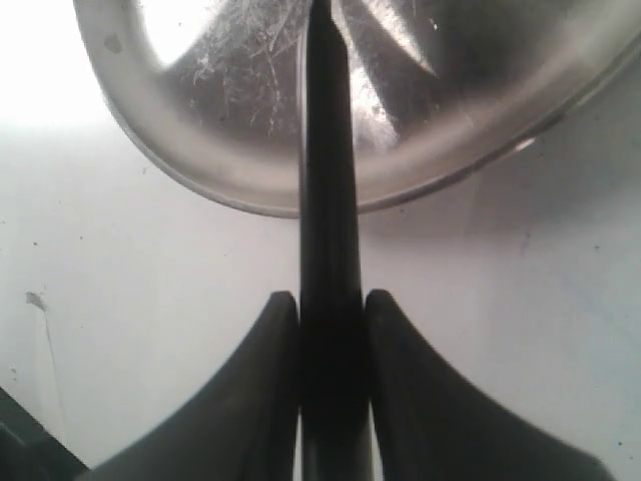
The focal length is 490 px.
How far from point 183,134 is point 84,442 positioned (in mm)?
164

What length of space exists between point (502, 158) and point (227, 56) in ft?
0.359

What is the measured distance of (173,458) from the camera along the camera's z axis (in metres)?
0.060

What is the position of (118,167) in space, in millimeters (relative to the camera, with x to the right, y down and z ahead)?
(-95, -24, 236)

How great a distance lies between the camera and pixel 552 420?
0.137m

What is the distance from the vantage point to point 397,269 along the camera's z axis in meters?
0.162

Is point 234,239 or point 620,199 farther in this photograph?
point 234,239

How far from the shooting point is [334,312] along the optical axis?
0.339 ft

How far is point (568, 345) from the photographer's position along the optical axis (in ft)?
0.445

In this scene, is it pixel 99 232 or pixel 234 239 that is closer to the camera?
pixel 234 239

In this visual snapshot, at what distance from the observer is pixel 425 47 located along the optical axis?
15.3 centimetres

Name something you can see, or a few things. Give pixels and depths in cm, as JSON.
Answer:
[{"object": "plate", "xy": [231, 159], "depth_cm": 18.1}, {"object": "black handle", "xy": [331, 302], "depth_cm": 10.4}]

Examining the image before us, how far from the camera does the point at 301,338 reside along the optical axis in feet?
0.319

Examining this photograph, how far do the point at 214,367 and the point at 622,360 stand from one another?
14.3 centimetres

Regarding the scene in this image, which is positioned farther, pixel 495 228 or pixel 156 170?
pixel 156 170

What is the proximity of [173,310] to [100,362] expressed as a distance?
57 millimetres

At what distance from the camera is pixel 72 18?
0.845 ft

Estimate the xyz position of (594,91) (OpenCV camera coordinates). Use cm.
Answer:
(7.3, -3.4, 13.2)
